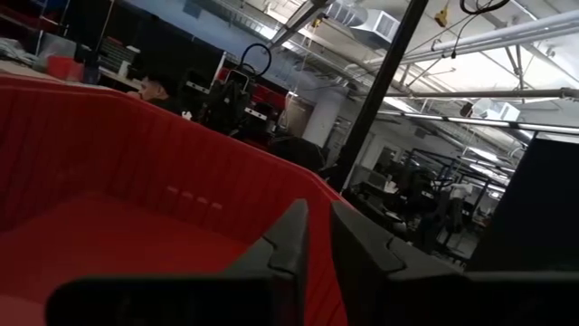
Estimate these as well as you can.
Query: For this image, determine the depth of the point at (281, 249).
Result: ~0.07 m
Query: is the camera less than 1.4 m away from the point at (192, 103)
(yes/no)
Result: yes
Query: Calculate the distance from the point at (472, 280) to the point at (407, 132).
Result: ~4.91 m
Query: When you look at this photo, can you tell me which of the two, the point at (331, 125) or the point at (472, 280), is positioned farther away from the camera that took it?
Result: the point at (331, 125)
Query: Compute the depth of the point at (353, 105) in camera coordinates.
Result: ~4.92 m
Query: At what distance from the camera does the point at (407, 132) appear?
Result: ~4.58 m
